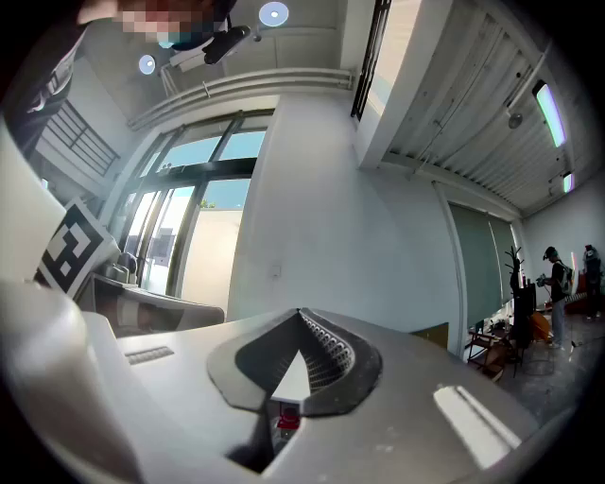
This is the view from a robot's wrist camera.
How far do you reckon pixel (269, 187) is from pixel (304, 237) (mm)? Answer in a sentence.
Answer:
In the real scene, pixel (269, 187) and pixel (304, 237) are separated by 627 millimeters, point to point.
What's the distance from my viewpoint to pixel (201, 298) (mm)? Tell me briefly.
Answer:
From the lens, pixel (201, 298) is about 1320 millimeters away.
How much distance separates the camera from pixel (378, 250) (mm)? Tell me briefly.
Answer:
Along the camera's viewing axis, pixel (378, 250) is 1155 millimeters out.
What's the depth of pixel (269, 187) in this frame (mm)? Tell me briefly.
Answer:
Looking through the camera, pixel (269, 187) is about 1348 millimeters away.
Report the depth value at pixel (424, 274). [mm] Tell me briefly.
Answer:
Judging by eye, pixel (424, 274) is 1080 millimeters from the camera.
